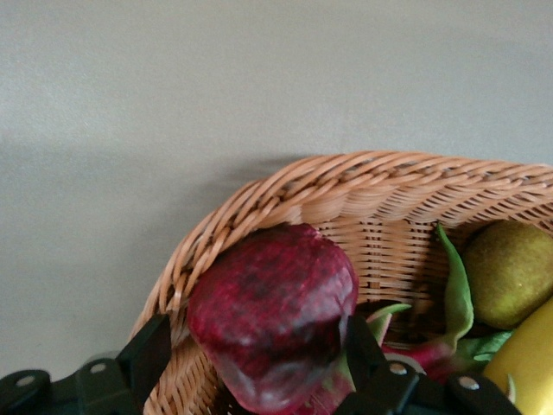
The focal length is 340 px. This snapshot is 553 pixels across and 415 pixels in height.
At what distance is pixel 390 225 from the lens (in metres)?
0.22

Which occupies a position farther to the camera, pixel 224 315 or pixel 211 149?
pixel 211 149

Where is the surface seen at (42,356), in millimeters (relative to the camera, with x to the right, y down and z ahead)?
(-149, 91, 209)

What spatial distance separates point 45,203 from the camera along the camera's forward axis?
0.643ft

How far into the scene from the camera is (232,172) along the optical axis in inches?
8.28

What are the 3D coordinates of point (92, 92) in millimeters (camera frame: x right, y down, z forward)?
(-107, -69, 191)

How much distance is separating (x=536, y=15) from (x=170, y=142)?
0.846 feet

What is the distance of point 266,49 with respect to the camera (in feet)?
0.67

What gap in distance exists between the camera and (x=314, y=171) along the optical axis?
152 mm

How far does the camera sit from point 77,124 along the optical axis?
19.2 cm

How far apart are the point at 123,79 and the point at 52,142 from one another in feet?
0.18

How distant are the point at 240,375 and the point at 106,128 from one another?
6.14 inches

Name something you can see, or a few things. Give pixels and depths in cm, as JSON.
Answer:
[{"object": "apple", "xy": [272, 313], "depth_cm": 13.0}]

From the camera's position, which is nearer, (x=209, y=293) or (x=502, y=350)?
(x=209, y=293)

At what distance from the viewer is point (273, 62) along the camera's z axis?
204 millimetres

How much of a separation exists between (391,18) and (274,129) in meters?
0.10

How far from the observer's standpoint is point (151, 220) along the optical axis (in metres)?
0.21

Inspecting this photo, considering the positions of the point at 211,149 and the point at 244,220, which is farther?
the point at 211,149
